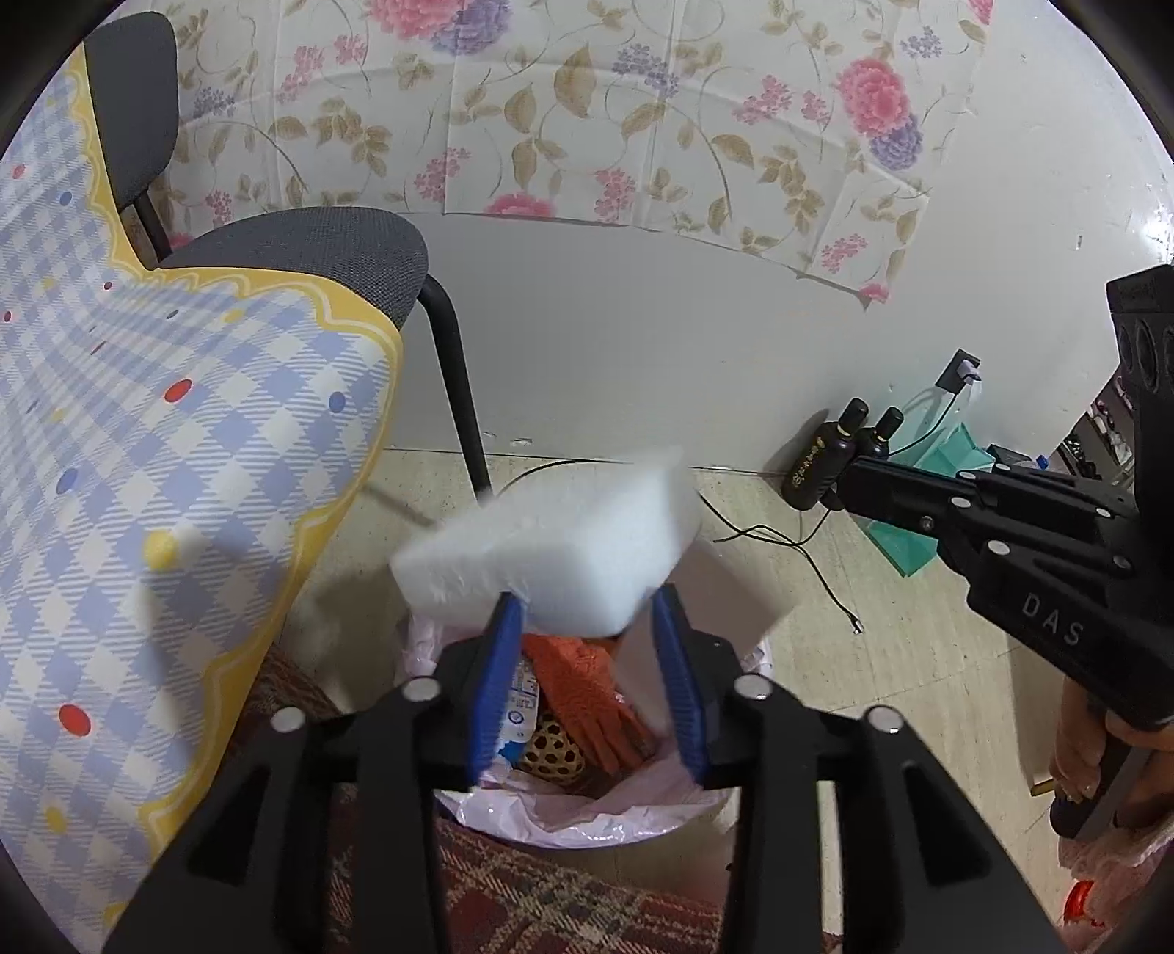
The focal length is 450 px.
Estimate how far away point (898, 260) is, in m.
0.449
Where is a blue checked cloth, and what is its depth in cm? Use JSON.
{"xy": [250, 432], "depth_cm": 14.0}
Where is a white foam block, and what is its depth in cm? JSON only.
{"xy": [580, 541], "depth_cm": 10.5}
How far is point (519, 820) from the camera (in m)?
0.215
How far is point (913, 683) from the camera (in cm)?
58.7
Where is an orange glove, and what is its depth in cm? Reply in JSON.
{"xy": [572, 667], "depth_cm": 41.5}
